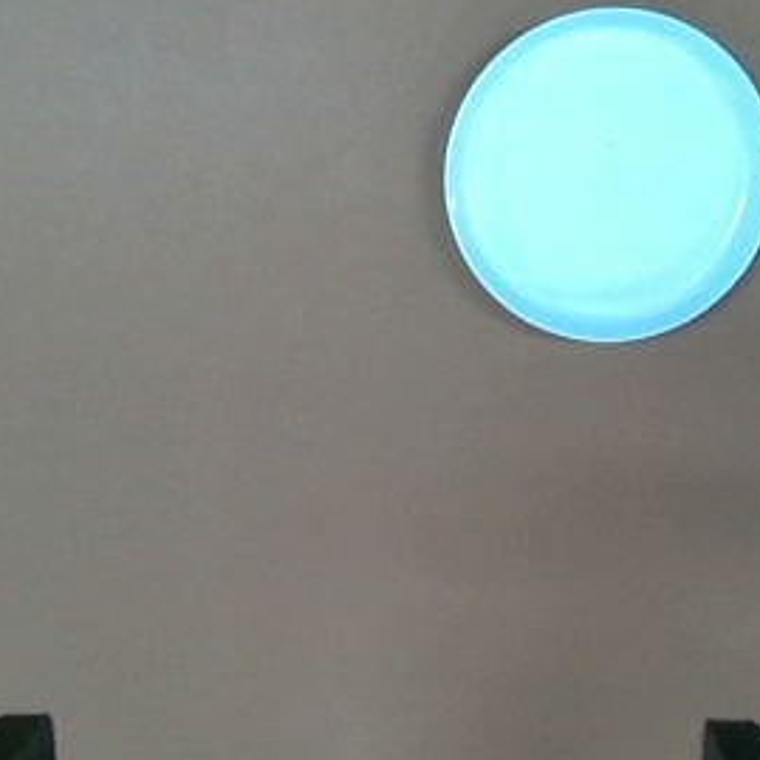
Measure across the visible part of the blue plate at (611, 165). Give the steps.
True span ≈ 18.5 cm
Opposite edges: (610, 9), (610, 340)
Span in pixels = 340 - 9 = 331 px
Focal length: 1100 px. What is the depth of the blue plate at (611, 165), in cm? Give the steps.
Distance = focal length * true span / span in pixels = 1100 * 18.5 / 331 = 61.5 cm
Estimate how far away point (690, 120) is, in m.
0.617
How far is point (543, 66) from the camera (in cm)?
61.5
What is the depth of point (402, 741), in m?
0.699
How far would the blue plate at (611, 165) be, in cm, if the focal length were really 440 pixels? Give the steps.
Distance = focal length * true span / span in pixels = 440 * 18.5 / 331 = 24.6 cm
